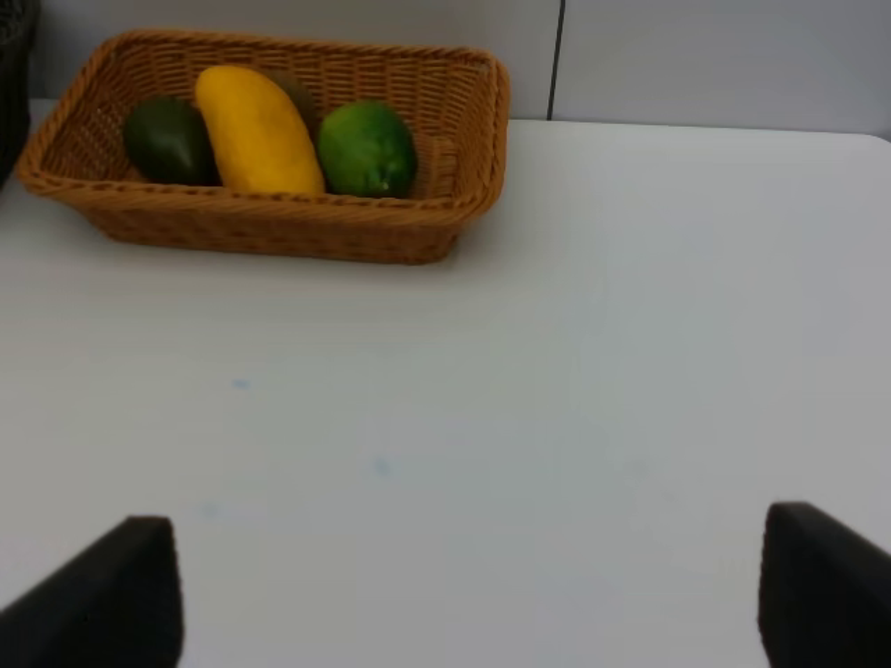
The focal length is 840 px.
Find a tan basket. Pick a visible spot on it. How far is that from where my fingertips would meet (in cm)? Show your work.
Where the fingertips would meet: pixel (475, 554), depth ≈ 12.0 cm
Tan basket: pixel (279, 228), depth ≈ 51.2 cm
Ahead = object depth − fingertip depth = 51.2 − 12.0 = 39.2 cm
Right of the fingertips ≈ -10.4 cm
Down from the fingertips ≈ -9.8 cm
Distance = √(ahead² + right² + down²) = √(39.2² + (-10.4)² + (-9.8)²) = 41.7 cm
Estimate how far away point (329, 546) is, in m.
0.404
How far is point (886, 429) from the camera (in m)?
0.456
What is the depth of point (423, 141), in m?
0.629
